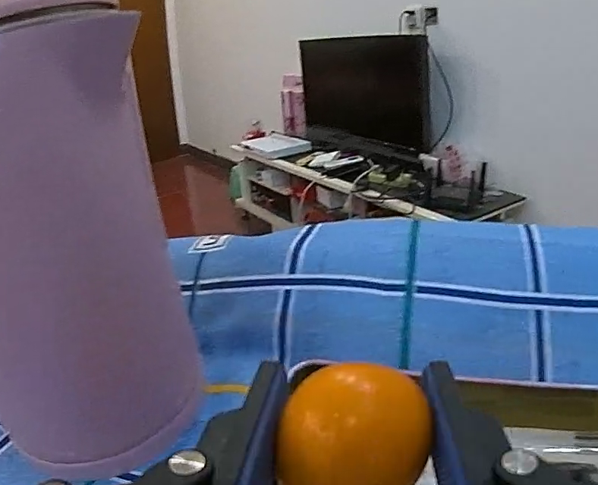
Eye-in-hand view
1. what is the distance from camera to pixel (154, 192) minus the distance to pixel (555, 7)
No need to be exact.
-90cm.
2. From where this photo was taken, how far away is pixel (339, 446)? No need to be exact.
9cm.
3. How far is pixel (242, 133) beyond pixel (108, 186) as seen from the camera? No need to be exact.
304cm.
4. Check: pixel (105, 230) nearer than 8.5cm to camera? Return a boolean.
False
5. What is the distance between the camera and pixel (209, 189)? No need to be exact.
334cm.
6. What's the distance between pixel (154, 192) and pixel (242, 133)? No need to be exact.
310cm.
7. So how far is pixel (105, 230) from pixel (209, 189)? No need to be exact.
322cm.
